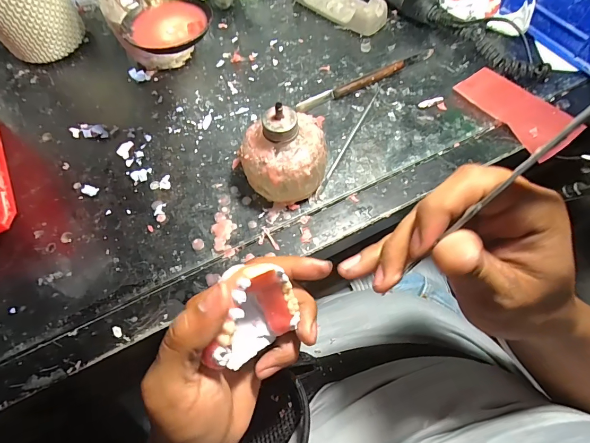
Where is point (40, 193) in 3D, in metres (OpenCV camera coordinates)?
(-0.247, -0.027, 0.337)

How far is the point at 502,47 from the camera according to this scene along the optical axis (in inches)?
16.11

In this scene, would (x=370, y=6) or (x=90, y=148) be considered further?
(x=370, y=6)

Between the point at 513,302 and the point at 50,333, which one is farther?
the point at 50,333

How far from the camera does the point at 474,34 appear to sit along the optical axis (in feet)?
1.274

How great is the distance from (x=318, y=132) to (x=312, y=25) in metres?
0.211

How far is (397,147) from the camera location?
34.9 cm

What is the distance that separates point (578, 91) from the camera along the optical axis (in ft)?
1.232

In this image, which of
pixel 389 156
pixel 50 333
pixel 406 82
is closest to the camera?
pixel 50 333

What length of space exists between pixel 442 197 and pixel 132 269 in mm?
256

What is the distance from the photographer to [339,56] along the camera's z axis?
406 millimetres

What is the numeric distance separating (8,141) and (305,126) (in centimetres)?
32.0

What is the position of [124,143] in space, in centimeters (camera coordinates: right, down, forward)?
(-17.3, -7.9, 35.4)

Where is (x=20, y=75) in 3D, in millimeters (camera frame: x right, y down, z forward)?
(-319, -169, 405)

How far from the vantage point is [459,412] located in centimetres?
24.9

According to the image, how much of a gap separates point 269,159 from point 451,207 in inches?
6.14

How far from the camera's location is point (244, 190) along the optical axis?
0.333m

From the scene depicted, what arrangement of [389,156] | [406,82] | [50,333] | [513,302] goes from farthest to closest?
[406,82] > [389,156] > [50,333] > [513,302]

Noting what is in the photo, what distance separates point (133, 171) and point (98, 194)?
38 mm

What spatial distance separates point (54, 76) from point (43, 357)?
0.317 m

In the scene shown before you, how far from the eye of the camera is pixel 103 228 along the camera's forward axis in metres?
0.319

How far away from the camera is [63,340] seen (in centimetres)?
27.9
